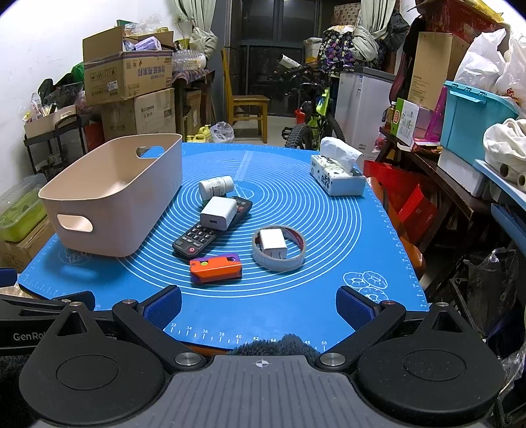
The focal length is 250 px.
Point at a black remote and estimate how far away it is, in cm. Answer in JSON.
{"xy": [198, 236], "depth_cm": 37.5}
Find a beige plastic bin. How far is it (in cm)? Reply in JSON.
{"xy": [107, 201], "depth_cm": 27.5}
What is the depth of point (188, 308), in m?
0.29
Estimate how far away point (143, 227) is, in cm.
36.5
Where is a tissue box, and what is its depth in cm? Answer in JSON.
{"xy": [338, 183], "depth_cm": 51.6}
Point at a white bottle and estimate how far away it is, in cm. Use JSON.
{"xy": [218, 186], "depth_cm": 44.8}
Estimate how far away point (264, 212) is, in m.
0.47
